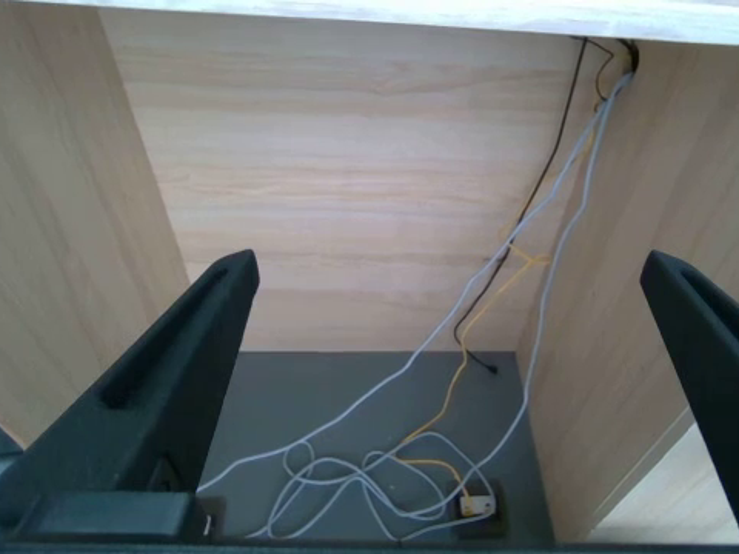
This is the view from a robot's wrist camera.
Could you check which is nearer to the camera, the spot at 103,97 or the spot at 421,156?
spot at 103,97
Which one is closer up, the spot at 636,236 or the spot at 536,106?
spot at 636,236
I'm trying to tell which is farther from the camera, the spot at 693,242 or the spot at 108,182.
spot at 108,182
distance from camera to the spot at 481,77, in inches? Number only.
30.0
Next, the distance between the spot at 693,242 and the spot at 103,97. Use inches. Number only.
30.3
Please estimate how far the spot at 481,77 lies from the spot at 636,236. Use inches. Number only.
12.5
